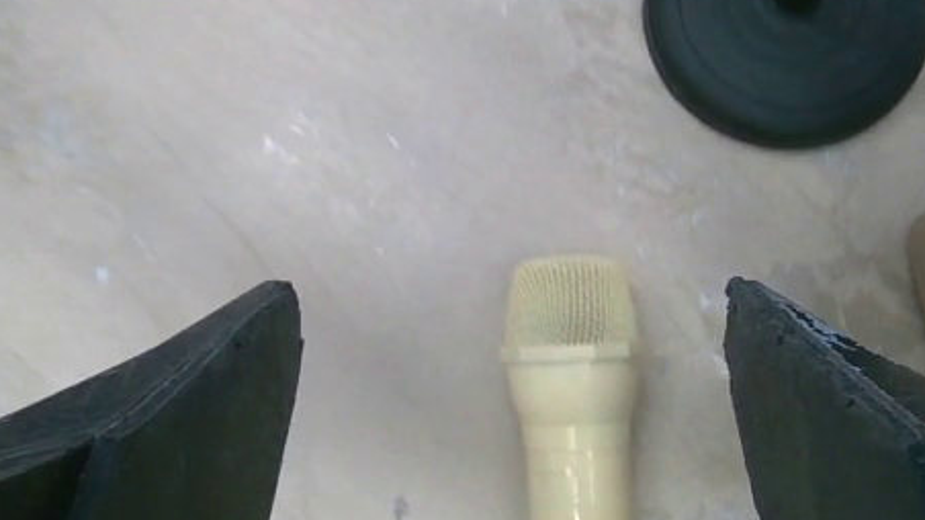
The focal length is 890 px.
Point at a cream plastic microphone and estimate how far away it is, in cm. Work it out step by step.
Position in the image: (578, 469)
Edge pixels: (524, 463), (631, 463)
Size in pixels = 631 − 524 = 107 px
Real size ≈ 3.5 cm
Depth = focal length × real size ÷ size in pixels = 890 × 3.5 ÷ 107 = 29.1 cm
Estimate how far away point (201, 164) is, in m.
0.350
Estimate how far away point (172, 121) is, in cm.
35.4
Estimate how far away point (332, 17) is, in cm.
36.1
